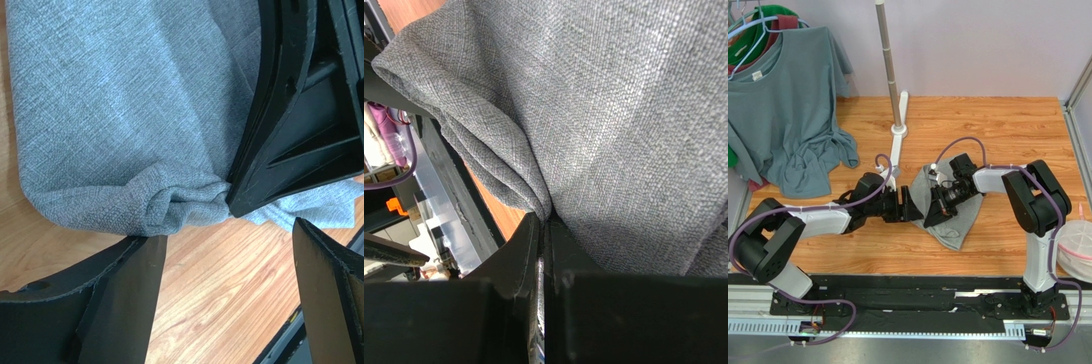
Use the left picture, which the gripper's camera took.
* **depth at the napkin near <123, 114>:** 154 mm
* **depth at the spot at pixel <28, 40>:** 130 mm
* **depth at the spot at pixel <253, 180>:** 173 mm
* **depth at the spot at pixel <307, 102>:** 148 mm
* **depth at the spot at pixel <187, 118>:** 171 mm
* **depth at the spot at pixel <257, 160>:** 166 mm
